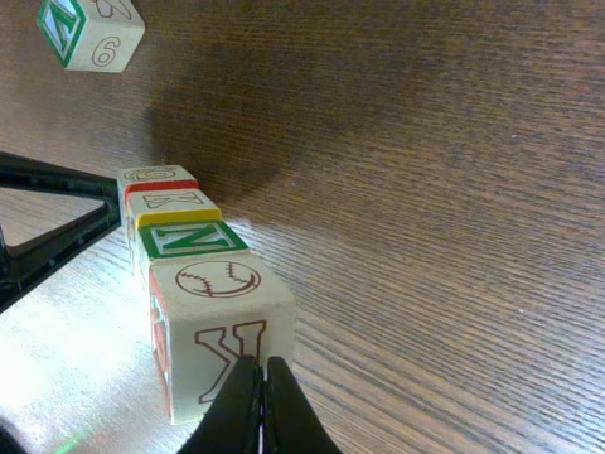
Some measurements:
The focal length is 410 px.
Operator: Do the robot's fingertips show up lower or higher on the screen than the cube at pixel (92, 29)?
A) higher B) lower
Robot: B
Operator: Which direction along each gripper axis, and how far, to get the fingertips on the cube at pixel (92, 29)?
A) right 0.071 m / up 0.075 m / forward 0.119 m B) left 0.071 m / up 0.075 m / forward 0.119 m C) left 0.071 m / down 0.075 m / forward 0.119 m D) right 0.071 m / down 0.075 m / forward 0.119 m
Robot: B
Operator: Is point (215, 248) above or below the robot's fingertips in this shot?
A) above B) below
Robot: A
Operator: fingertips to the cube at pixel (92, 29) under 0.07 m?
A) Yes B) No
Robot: B
